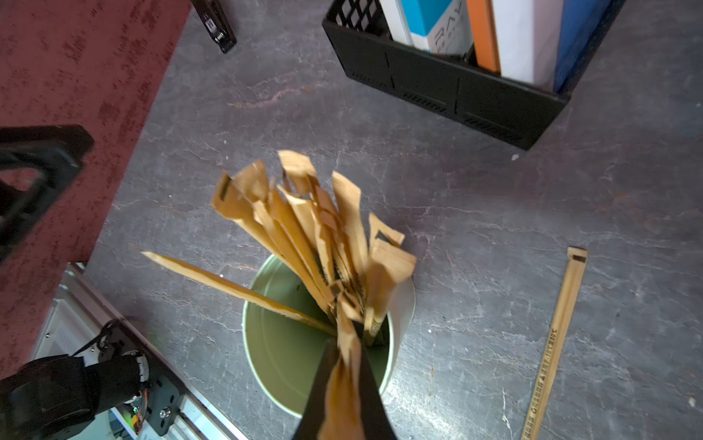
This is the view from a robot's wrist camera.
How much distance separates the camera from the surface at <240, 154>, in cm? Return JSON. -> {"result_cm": 40.9}
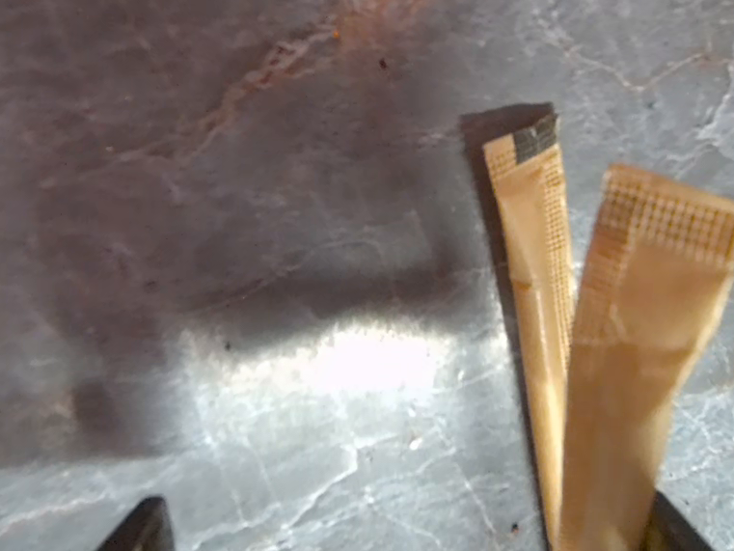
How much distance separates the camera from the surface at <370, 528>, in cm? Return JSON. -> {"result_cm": 13.0}
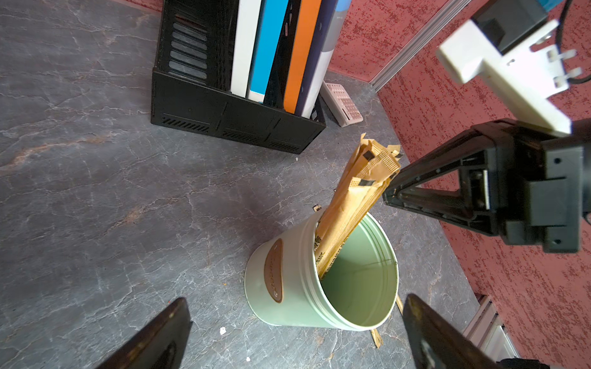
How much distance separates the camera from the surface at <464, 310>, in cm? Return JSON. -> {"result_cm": 52.7}
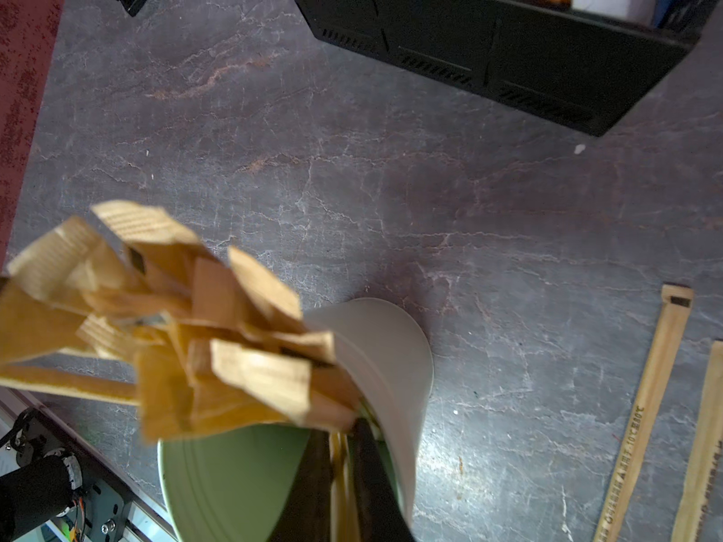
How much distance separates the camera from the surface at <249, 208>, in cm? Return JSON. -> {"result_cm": 30.1}
